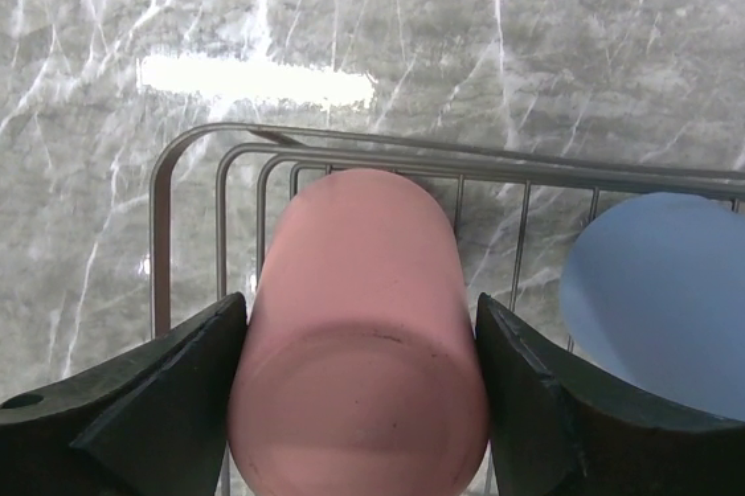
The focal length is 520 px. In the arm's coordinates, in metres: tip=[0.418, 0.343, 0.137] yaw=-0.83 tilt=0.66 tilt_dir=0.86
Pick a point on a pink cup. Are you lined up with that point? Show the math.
Pink cup: at (360, 413)
Going straight down, the gripper lands at: (359, 310)
Gap right in the image ≈ 0.006 m
Gap up in the image ≈ -0.010 m
Image right, in the arm's axes = (cos(yaw), sin(yaw)) = (cos(-0.83), sin(-0.83)) = (0.675, -0.738)
Image up, in the arm's axes = (-sin(yaw), cos(yaw)) = (0.738, 0.675)
Move = gap right × image right + gap up × image up = 0.006 × (0.675, -0.738) + (-0.010) × (0.738, 0.675) = (-0.003, -0.011) m
Goal = tip + move = (0.418, 0.343) + (-0.003, -0.011) = (0.415, 0.332) m
Length of the move = √((-0.003)² + (-0.011)²) = 0.011 m
Lined up (within 0.02 m)? 0.011 < 0.02, so yes
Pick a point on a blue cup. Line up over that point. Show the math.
Blue cup: at (675, 287)
Going straight down, the gripper lands at: (359, 310)
Gap right in the image ≈ 0.095 m
Gap up in the image ≈ 0.004 m
Image right, in the arm's axes = (cos(yaw), sin(yaw)) = (cos(-0.83), sin(-0.83)) = (0.675, -0.738)
Image up, in the arm's axes = (-sin(yaw), cos(yaw)) = (0.738, 0.675)
Move = gap right × image right + gap up × image up = 0.095 × (0.675, -0.738) + 0.004 × (0.738, 0.675) = (0.067, -0.067) m
Goal = tip + move = (0.418, 0.343) + (0.067, -0.067) = (0.485, 0.276) m
Length of the move = √(0.067² + (-0.067)²) = 0.095 m
Already lined up (within 0.02 m)? 0.095 ≥ 0.02, so no
